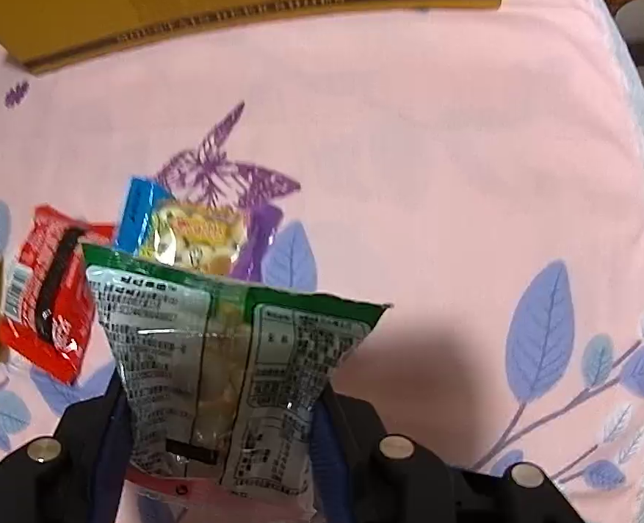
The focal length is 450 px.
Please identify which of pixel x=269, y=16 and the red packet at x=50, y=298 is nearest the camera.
the red packet at x=50, y=298

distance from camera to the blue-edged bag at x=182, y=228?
7.5 inches

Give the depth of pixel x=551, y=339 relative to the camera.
6.8 inches

